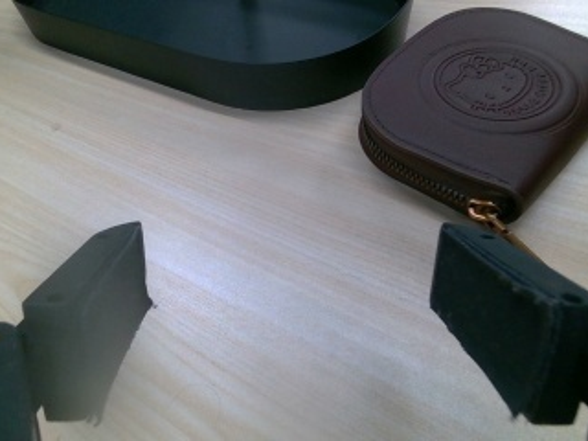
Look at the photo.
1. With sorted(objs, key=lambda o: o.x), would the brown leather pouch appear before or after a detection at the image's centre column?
After
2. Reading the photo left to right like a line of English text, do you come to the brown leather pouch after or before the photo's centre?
After
